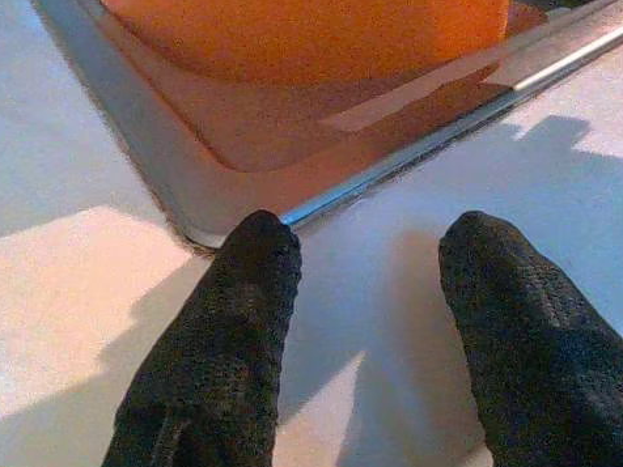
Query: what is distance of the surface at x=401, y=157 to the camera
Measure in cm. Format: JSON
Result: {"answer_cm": 14.8}
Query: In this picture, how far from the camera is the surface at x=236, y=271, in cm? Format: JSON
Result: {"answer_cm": 8.1}
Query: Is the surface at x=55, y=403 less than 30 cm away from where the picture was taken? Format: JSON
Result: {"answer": true}
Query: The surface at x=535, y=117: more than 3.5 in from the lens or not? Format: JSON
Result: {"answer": true}
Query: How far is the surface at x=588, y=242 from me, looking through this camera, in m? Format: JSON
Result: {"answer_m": 0.124}
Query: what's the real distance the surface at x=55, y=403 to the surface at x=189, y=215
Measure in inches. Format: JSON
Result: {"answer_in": 2.2}
